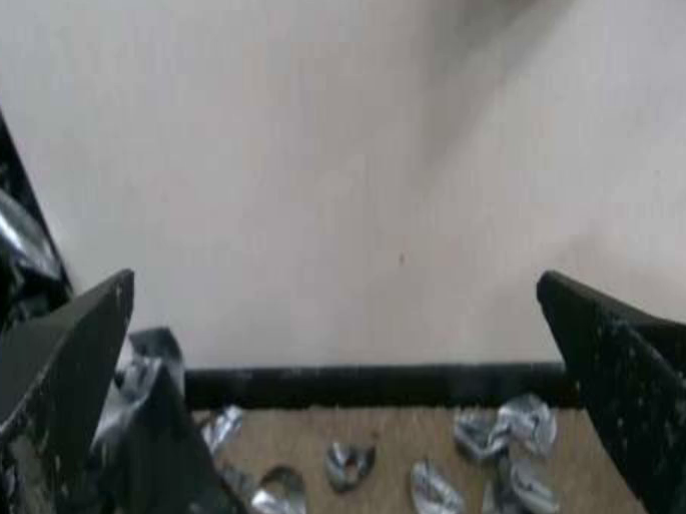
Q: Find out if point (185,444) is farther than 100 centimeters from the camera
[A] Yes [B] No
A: B
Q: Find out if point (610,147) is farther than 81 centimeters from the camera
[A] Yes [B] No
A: B
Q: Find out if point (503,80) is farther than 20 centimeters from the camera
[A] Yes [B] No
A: A
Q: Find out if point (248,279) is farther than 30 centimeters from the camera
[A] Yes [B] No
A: A
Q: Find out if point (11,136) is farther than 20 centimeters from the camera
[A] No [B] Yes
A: B
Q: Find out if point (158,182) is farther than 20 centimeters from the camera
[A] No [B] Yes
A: B
